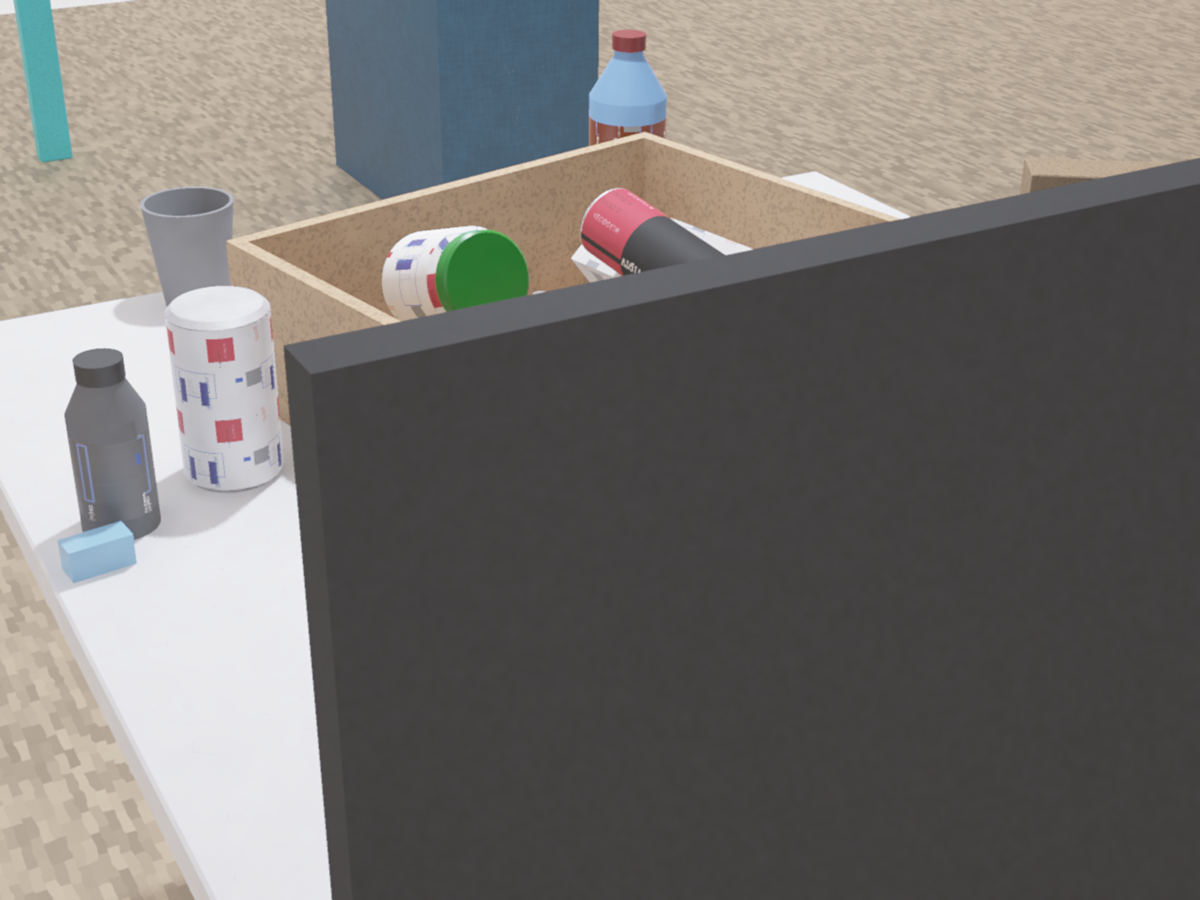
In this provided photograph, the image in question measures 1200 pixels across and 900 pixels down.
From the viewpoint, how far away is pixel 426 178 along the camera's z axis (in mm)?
3397

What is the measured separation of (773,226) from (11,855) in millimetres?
1090

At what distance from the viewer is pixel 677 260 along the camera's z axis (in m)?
1.14

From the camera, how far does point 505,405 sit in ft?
1.48

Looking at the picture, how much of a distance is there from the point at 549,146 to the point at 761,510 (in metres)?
2.97

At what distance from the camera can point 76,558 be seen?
0.99 meters

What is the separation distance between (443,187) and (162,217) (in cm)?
22.5

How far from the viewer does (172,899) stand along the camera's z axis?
68.07 inches

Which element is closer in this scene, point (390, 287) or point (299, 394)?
point (299, 394)

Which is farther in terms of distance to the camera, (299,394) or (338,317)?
(338,317)

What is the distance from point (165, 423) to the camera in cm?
118.2

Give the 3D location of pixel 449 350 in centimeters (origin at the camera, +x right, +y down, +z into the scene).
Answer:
(-3.9, -2.6, 43.5)

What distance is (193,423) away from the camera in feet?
3.51

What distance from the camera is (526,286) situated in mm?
1149

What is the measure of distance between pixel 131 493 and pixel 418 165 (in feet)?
8.11

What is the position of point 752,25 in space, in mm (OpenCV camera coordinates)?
(466, -1296, 5090)

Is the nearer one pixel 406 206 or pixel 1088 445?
pixel 1088 445
